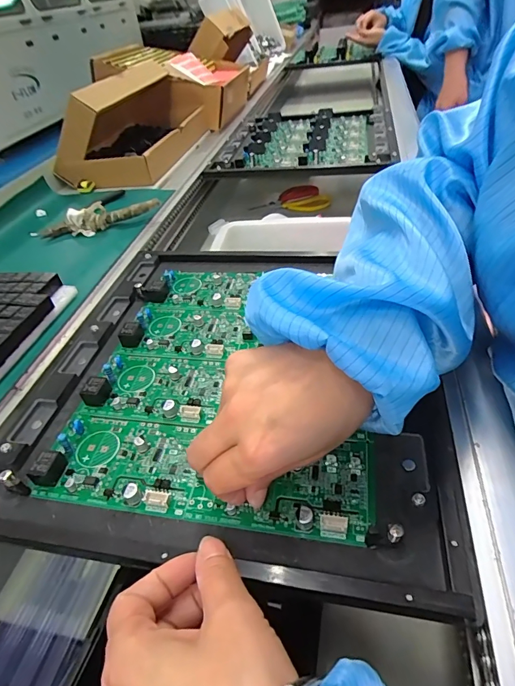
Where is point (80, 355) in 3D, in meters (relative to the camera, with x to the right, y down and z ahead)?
(-0.160, 0.011, 0.368)

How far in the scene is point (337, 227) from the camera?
1.820ft

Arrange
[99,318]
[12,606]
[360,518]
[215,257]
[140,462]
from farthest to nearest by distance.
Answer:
[215,257] → [99,318] → [12,606] → [140,462] → [360,518]

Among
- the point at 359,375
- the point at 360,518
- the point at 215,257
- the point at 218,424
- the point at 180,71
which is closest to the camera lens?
the point at 359,375

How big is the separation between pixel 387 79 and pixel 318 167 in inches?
27.94

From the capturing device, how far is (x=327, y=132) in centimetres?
75.3

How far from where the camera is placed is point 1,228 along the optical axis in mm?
550

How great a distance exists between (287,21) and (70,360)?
1581mm

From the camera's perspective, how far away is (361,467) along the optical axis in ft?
0.868

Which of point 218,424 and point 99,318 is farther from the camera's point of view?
point 99,318

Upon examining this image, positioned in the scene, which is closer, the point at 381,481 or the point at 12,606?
the point at 381,481

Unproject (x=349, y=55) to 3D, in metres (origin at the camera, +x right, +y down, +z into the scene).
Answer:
(0.279, -0.872, 1.250)

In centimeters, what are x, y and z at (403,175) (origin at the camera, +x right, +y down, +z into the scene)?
(10.1, -11.5, 28.2)

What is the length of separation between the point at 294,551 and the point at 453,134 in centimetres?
28.1

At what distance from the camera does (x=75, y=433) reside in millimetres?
307

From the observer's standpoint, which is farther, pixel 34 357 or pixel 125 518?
pixel 34 357

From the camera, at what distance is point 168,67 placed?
2.478 feet

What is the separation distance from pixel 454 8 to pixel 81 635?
3.776 ft

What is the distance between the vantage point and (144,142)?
78.8 centimetres

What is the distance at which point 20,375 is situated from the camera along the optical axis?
34.9 centimetres

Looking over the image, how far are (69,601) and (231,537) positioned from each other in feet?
0.559

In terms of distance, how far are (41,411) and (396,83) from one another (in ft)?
4.084

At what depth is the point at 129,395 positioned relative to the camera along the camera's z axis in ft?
1.095
